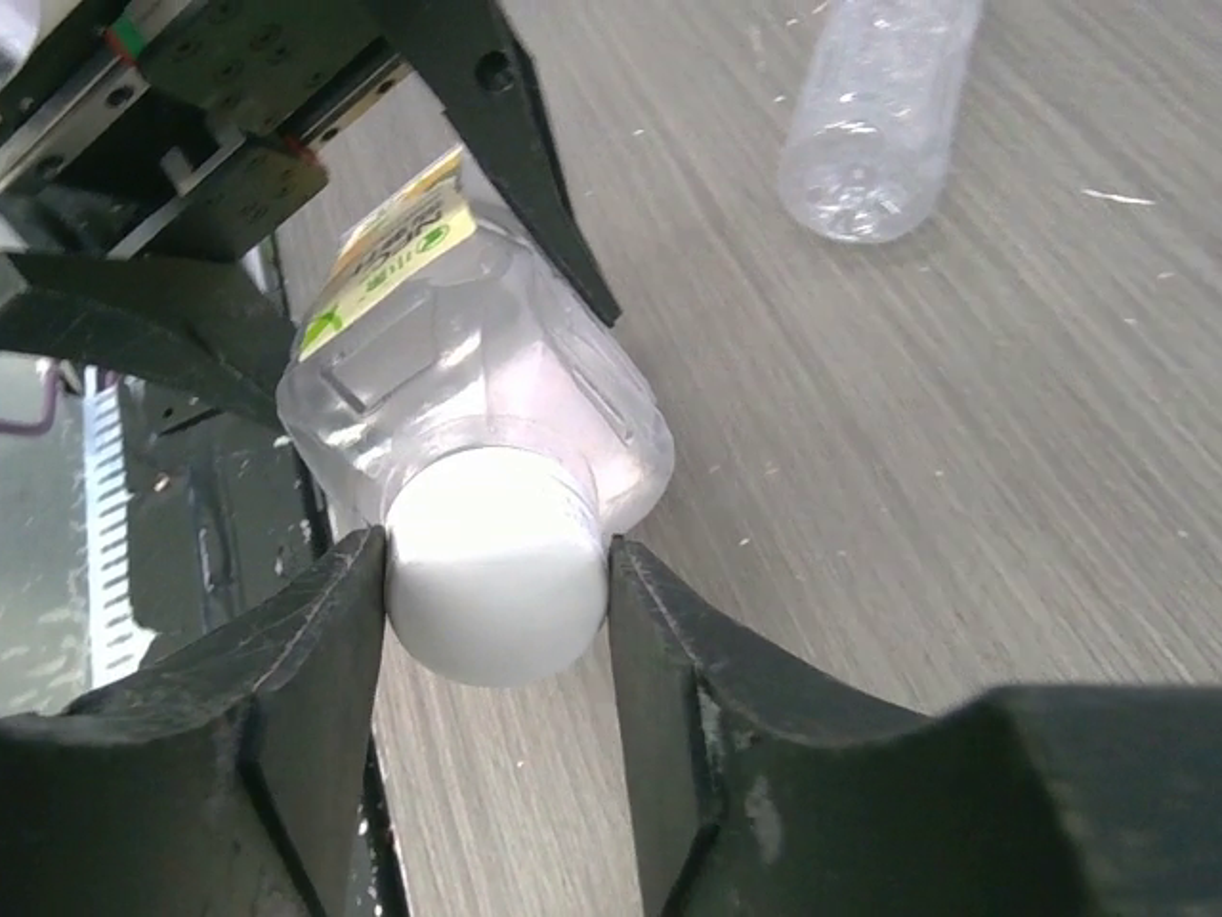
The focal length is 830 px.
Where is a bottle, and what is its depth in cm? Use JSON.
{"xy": [862, 167], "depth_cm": 32.5}
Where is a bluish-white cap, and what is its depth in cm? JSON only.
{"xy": [497, 545], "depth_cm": 13.8}
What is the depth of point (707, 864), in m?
0.07
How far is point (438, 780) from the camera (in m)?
0.33
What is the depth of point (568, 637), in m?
0.14
